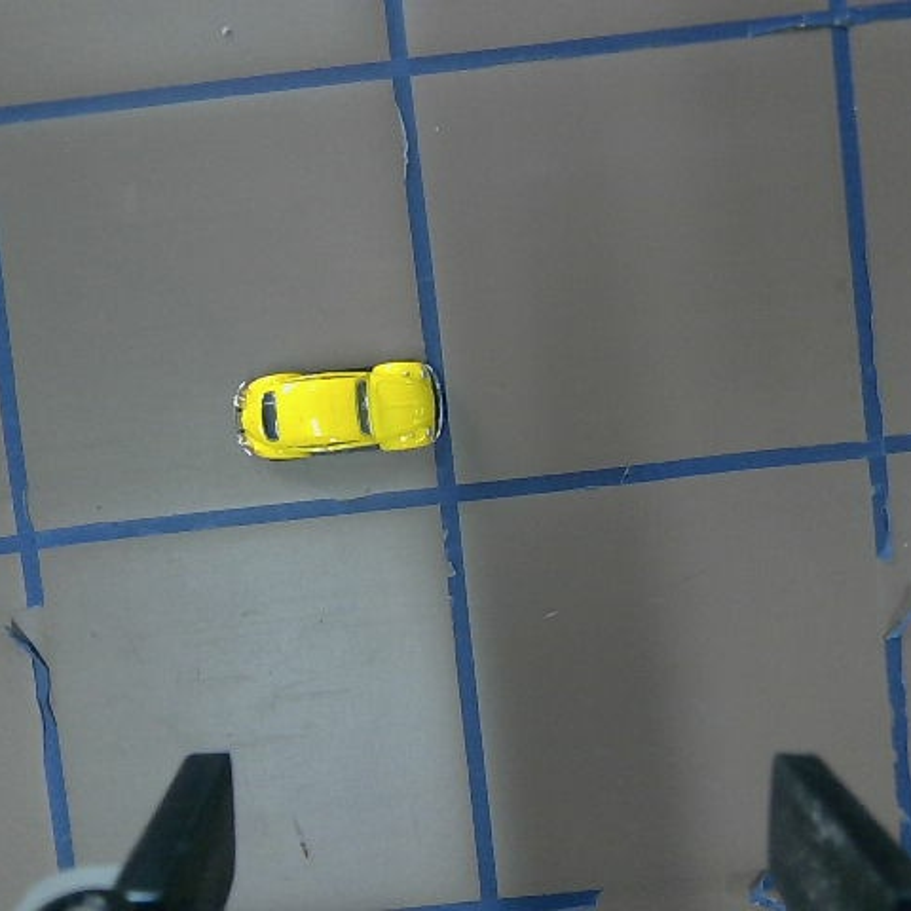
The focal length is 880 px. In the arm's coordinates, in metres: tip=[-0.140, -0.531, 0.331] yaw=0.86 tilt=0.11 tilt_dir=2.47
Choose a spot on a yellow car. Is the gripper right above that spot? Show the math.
Yellow car: at (293, 416)
Where the gripper would land: (457, 557)
Offset right in the image ≈ -0.085 m
Offset up in the image ≈ 0.080 m
Image right, in the arm's axes = (cos(yaw), sin(yaw)) = (cos(0.86), sin(0.86)) = (0.652, 0.758)
Image up, in the arm's axes = (-sin(yaw), cos(yaw)) = (-0.758, 0.652)
Move = offset right · image right + offset up · image up = -0.085 · (0.652, 0.758) + 0.080 · (-0.758, 0.652) = (-0.116, -0.012) m
Target = tip + move = (-0.140, -0.531) + (-0.116, -0.012) = (-0.256, -0.543) m
Length of the move = √((-0.116)² + (-0.012)²) = 0.117 m
Lined up (within 0.02 m)? 0.117 ≥ 0.02, so no
